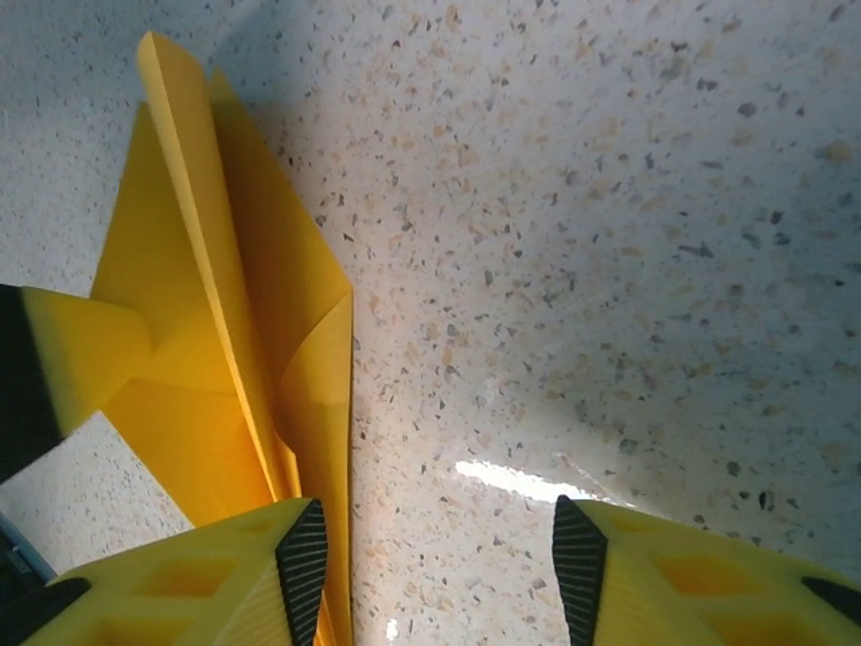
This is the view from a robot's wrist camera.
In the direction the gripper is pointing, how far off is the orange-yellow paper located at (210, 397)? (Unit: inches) 2.7 inches
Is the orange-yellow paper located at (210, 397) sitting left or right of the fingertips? left
